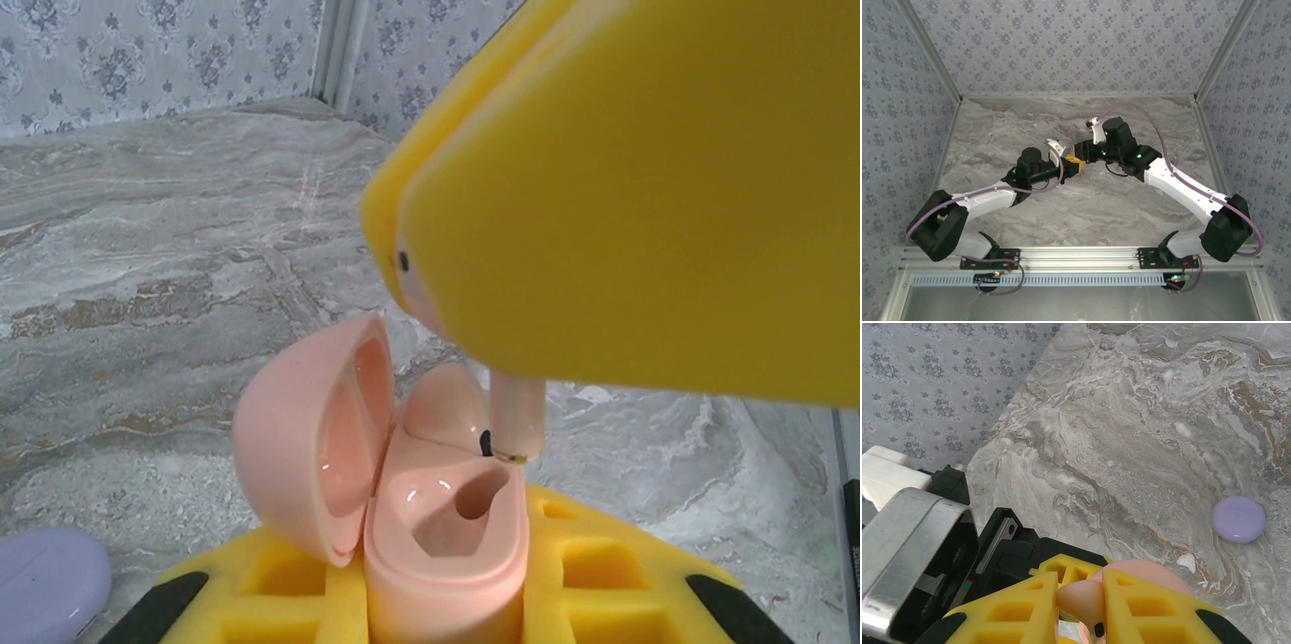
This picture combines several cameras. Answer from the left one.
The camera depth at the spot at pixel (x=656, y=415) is 431 mm.
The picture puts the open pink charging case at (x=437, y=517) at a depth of 71 mm.
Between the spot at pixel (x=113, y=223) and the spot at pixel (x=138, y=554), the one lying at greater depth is the spot at pixel (x=113, y=223).
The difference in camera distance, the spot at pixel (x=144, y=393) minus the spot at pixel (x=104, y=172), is -143 mm.
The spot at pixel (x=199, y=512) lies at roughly 259 mm from the camera.
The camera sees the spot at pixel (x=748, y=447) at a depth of 437 mm.
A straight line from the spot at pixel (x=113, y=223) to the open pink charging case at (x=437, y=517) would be 421 mm long.
